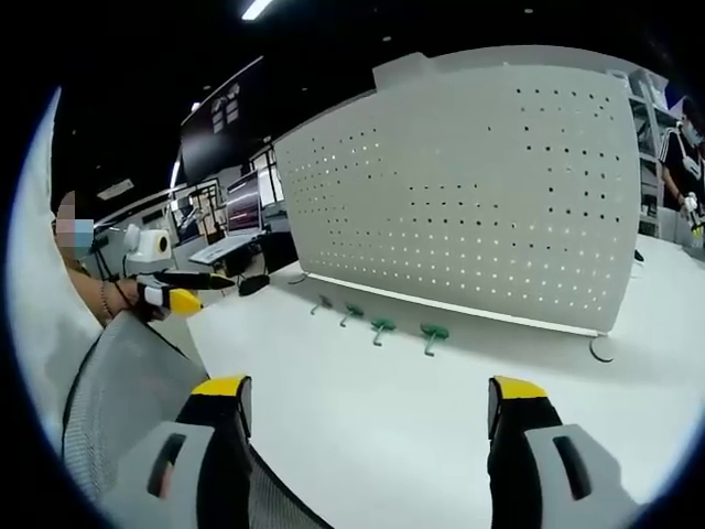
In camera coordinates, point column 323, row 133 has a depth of 39.7 centimeters.
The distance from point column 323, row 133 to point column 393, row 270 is 30.3 centimeters.
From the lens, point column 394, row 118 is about 30.0 centimeters away.
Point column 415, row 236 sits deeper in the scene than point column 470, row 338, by 6.6 centimeters.
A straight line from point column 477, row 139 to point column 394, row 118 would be 13.1 centimeters long.
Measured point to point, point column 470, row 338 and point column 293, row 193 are 49.3 centimeters apart.
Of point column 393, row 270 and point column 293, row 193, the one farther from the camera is point column 293, row 193.
